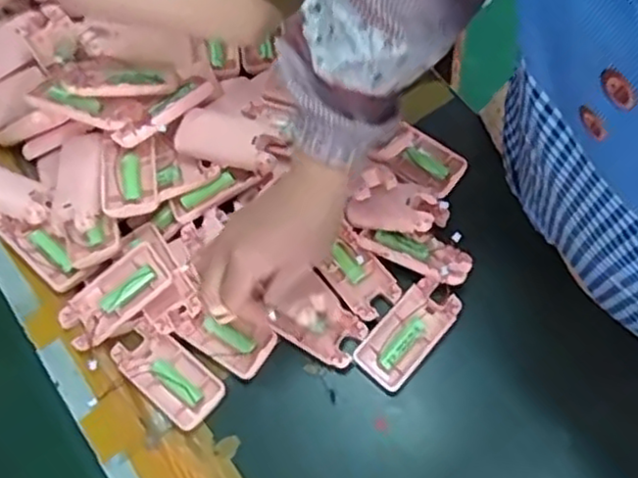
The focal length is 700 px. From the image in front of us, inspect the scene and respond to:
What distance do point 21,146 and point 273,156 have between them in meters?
0.265

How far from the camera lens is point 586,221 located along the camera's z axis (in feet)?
1.161

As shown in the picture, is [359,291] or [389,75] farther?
[359,291]

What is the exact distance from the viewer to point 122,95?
630 mm

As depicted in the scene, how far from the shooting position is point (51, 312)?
63.6cm

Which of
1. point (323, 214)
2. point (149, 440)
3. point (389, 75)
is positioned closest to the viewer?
point (389, 75)

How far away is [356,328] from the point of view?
591 mm

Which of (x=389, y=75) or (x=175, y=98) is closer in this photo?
(x=389, y=75)

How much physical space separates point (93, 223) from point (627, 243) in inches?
17.75

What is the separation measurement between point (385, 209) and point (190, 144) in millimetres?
179

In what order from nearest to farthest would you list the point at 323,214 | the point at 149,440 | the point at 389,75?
the point at 389,75
the point at 323,214
the point at 149,440

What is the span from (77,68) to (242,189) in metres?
0.177

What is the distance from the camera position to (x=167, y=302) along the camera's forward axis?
61.0cm

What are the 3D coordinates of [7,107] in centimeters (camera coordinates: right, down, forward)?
(-29.1, -12.5, 68.2)

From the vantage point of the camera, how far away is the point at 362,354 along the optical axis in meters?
0.584

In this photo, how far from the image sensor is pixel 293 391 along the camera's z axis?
59.1cm

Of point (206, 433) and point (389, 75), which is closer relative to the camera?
point (389, 75)

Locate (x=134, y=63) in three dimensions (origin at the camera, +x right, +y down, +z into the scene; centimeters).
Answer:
(-16.5, -16.0, 64.4)

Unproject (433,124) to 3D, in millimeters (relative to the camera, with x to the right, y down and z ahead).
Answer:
(112, -112, 675)

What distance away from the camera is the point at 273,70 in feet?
2.181

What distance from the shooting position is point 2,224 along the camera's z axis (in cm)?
64.1

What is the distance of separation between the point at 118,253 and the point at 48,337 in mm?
88

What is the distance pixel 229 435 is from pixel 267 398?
4.0cm
